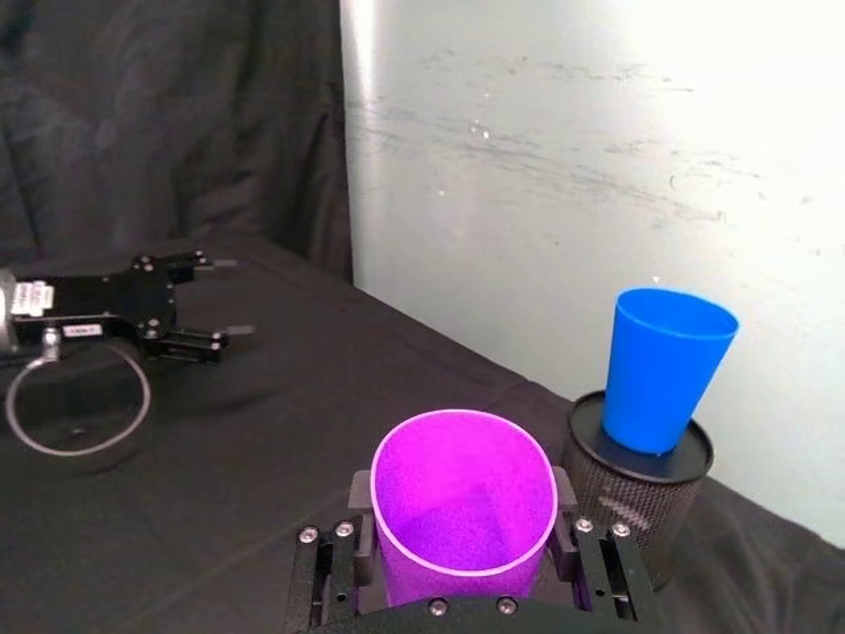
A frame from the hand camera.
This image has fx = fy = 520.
Give me the longest visible dimension of the blue cup at (674, 336). Report lengths in inches. Just the number. 3.7
